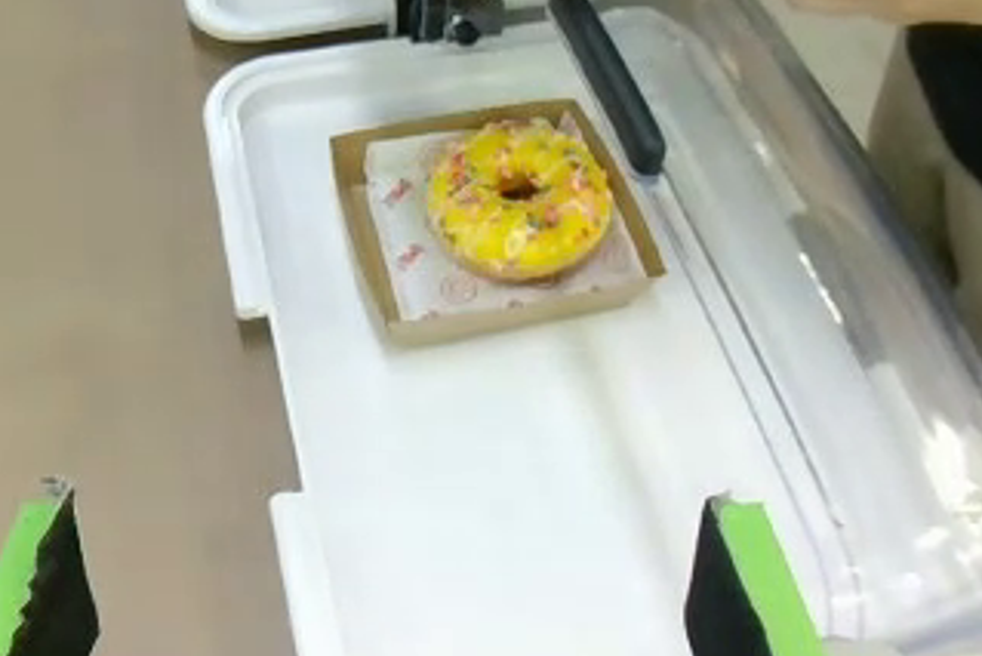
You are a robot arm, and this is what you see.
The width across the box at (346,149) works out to 0.149 m.
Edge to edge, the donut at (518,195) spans 0.093 m.
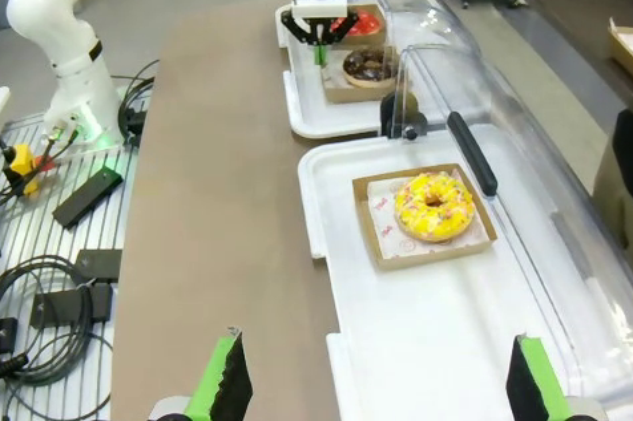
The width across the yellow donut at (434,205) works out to 0.093 m.
